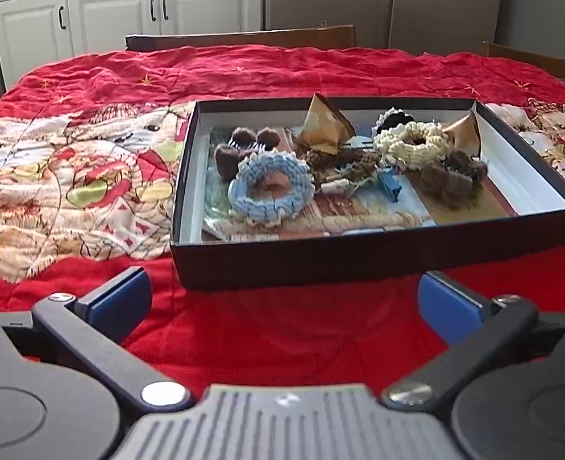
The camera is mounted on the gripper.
### nearer the camera? the box seen at column 379, row 261 or point column 164, row 239
box seen at column 379, row 261

### At what distance from the camera does the red cloth seen at column 271, row 337 appear (cm)? Number only.
24.8

### I need to know which is nearer the camera, point column 173, row 83 or point column 123, row 220.
point column 123, row 220

### distance camera point column 187, row 208
I need it in cm. Number only.
31.2

